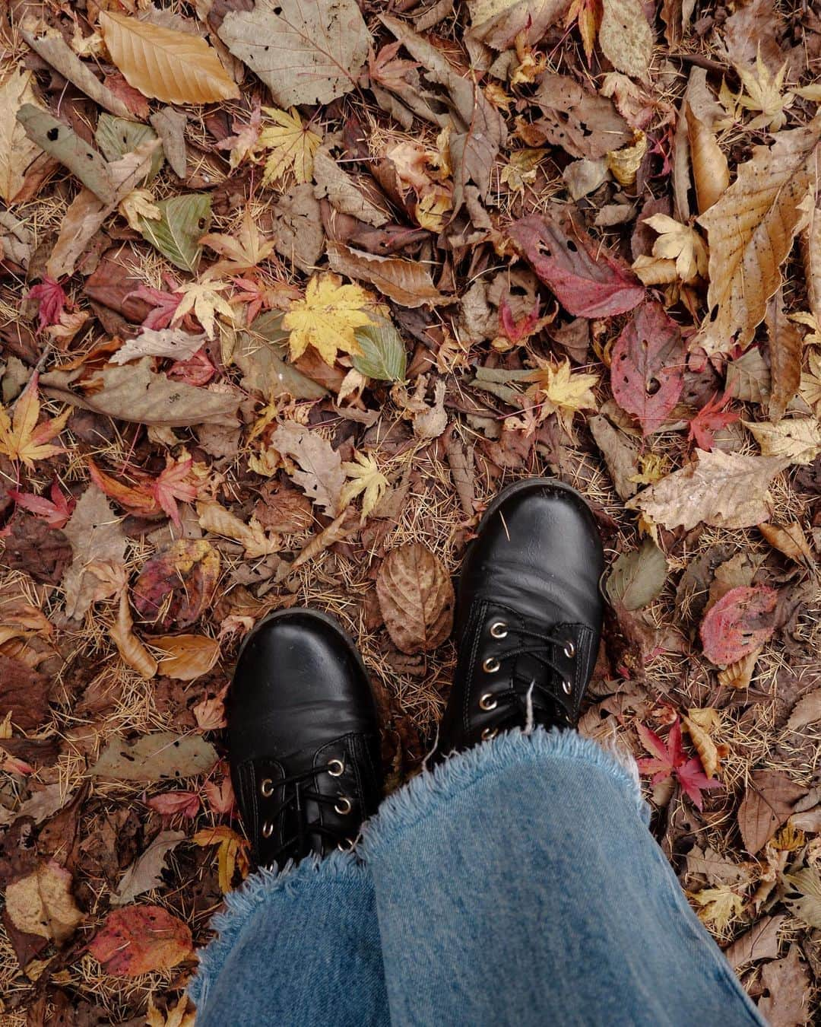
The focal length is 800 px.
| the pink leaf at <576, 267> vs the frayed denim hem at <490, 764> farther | pink leaf |
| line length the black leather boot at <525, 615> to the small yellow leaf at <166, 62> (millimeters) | 452 |
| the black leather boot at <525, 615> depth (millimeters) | 588 |
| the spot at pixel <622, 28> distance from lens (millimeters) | 554 |
